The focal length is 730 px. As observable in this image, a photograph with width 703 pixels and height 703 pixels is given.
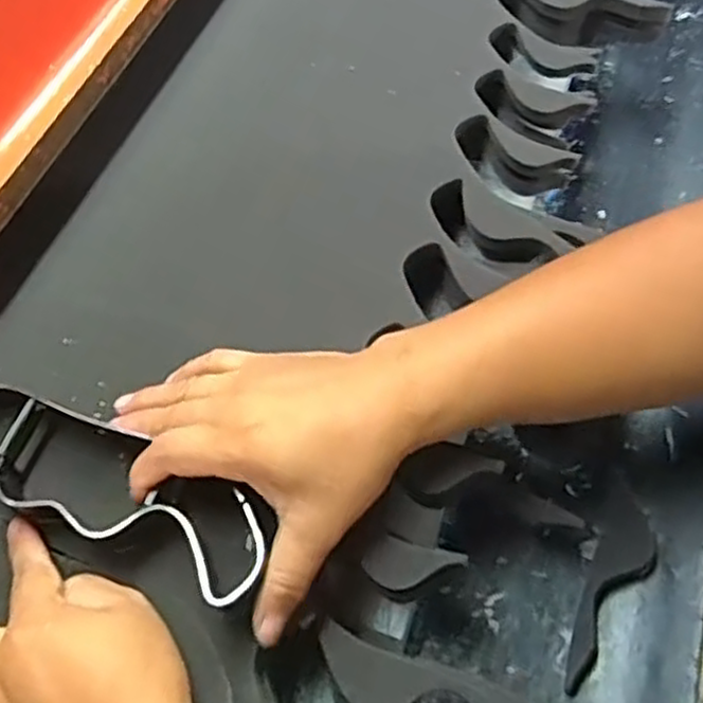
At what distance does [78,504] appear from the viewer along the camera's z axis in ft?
1.349

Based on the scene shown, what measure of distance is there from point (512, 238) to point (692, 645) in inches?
9.00

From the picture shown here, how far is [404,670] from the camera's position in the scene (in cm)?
38.9

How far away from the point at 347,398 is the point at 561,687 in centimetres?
20.3

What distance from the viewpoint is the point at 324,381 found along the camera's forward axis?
1.222 feet

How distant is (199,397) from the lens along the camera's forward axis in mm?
392

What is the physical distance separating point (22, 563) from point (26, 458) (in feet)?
0.214

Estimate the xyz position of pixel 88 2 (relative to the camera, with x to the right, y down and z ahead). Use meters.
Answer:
(-0.183, -0.242, 0.456)

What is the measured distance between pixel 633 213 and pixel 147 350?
0.374 m

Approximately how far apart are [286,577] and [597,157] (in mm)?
413

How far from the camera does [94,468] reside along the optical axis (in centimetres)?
42.2

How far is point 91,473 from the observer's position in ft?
1.382

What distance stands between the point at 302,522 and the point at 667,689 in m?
0.209

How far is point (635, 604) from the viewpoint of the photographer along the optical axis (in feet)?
1.489

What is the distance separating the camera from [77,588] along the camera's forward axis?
37.2 cm

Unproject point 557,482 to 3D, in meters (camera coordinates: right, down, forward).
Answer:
(0.123, 0.071, 0.493)

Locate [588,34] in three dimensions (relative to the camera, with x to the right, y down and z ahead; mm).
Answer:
(196, -267, 584)

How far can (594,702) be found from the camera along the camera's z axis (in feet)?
1.445
